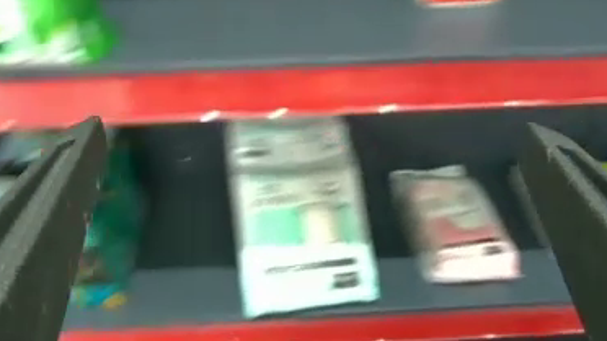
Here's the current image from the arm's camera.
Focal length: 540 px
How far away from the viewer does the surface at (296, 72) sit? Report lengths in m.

about 0.429 m

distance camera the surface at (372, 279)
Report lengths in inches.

about 29.0 in

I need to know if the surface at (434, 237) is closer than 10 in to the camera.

no

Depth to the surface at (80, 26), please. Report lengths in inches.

about 15.9 in

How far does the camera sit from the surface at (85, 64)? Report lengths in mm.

about 416 mm

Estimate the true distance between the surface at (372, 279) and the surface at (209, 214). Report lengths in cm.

about 29.2 cm

